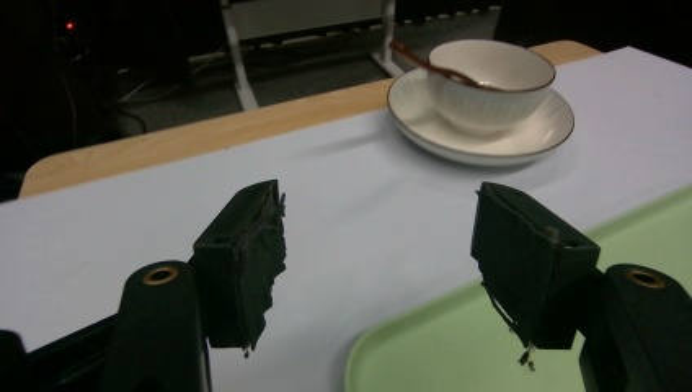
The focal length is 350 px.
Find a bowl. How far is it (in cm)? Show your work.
Position in the image: (482, 110)
Edge pixels: (426, 79), (546, 96)
Size in pixels = √((546 − 426)² + (96 − 79)²) = 121 px
Actual size ≈ 10.5 cm
Distance from the camera = focal length × actual size / size in pixels = 350 × 10.5 / 121 = 30.4 cm
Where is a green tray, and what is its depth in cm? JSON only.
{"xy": [448, 347], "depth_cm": 20.9}
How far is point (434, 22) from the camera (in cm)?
225.6
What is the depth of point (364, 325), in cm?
22.4
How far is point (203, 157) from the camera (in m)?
0.351
